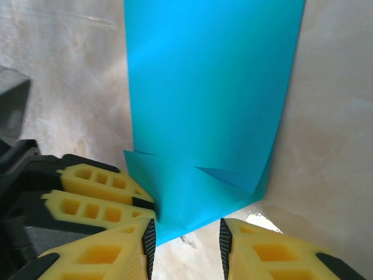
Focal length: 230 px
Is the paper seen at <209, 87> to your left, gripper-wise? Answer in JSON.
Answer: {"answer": false}
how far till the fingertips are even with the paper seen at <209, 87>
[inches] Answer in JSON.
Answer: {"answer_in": 1.4}
